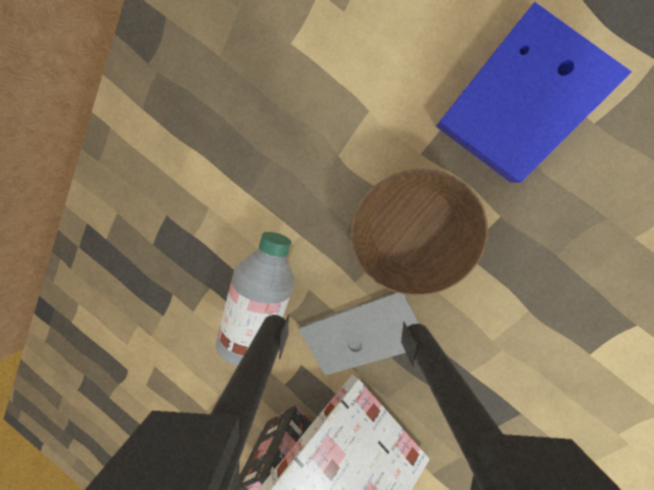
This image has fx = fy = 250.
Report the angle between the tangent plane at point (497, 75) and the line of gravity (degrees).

90°

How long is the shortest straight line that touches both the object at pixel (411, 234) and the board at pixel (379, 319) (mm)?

24 mm

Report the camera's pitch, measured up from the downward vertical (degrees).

20°

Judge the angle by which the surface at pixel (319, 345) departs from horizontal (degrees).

0°

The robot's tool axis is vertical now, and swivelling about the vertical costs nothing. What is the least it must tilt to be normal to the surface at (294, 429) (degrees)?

90°

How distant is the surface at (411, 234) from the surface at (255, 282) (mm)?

153 mm

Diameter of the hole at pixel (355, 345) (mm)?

17 mm

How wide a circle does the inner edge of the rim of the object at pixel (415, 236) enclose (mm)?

102 mm

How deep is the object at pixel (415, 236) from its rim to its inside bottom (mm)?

38 mm

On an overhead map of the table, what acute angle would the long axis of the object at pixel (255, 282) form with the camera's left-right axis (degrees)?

70°

